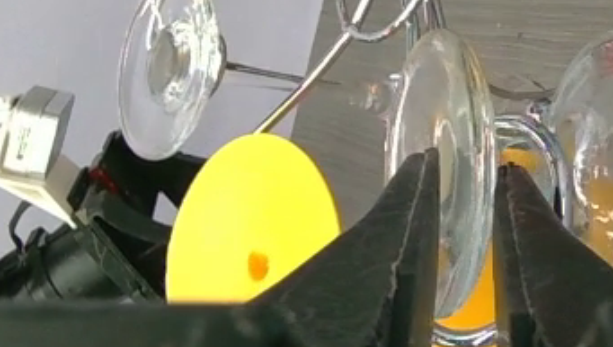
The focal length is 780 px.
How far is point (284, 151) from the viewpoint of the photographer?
22.4cm

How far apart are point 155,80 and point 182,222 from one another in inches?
2.81

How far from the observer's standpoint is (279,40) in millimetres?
955

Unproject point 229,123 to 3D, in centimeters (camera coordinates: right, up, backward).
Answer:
(-8.5, 6.1, -94.5)

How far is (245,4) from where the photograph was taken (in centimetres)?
92.2

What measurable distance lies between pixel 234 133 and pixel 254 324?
0.915 m

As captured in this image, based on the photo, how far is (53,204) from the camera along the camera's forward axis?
47.5cm

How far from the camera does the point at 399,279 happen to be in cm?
8.8

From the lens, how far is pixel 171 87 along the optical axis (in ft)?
0.981

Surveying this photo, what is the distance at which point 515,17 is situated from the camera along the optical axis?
624 millimetres

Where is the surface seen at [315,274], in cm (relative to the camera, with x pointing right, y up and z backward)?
(0.1, -1.1, -9.2)

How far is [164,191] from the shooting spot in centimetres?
55.8

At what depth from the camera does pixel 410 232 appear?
0.338 ft

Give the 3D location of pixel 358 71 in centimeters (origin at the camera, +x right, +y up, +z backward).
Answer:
(5.5, 10.6, -80.8)
